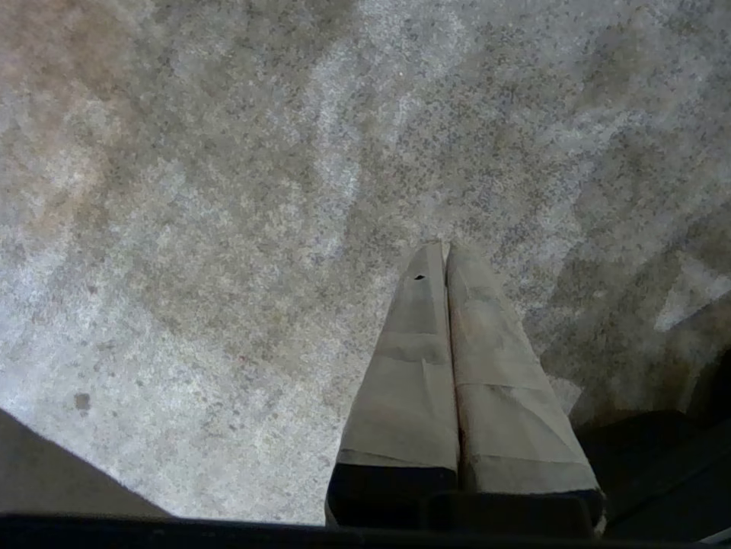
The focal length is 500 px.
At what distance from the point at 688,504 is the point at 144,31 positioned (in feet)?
1.807

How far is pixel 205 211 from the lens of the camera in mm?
488

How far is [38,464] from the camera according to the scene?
60.3cm

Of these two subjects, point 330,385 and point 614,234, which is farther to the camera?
point 330,385

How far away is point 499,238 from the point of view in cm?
46.4

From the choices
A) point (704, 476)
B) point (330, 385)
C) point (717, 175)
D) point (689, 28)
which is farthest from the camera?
point (330, 385)

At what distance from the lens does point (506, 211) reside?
456 mm

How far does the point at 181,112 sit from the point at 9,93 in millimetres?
161

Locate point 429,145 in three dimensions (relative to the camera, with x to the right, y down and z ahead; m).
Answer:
(0.058, -0.117, 0.446)

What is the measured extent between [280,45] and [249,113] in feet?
0.213

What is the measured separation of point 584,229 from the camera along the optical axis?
0.453m

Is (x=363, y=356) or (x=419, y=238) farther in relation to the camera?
(x=363, y=356)

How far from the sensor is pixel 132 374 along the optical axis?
1.813ft

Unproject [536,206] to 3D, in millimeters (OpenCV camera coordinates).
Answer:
(160, -63, 451)

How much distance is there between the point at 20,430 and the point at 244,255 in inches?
13.97

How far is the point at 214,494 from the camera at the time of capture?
590 millimetres

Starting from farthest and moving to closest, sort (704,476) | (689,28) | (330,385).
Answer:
(330,385) > (689,28) > (704,476)

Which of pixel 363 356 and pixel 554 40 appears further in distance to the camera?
pixel 363 356

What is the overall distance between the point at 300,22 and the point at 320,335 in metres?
0.292

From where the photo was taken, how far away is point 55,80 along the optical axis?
1.533ft

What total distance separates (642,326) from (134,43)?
1.786 ft

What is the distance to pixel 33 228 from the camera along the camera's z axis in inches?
20.20

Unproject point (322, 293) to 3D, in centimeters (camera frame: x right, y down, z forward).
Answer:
(-4.3, 1.9, 50.0)
